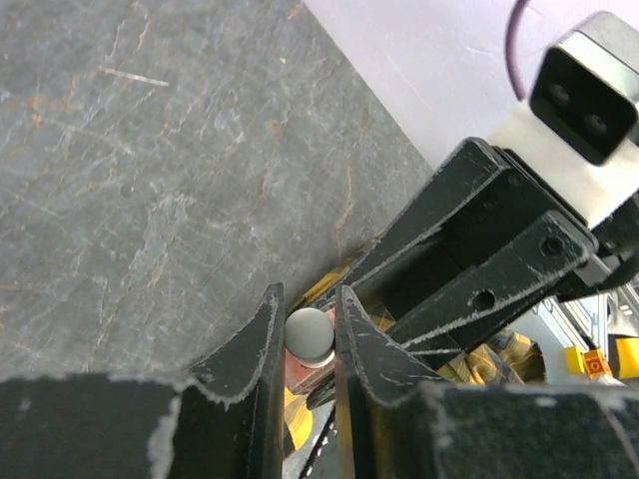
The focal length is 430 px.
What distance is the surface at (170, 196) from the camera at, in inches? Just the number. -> 16.6
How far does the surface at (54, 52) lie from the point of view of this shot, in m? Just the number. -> 0.395
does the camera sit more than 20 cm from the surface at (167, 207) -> yes
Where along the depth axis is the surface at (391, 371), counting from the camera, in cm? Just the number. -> 7.8
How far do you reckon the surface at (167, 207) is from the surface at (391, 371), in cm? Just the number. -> 37.7
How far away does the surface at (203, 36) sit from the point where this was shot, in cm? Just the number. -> 52.5
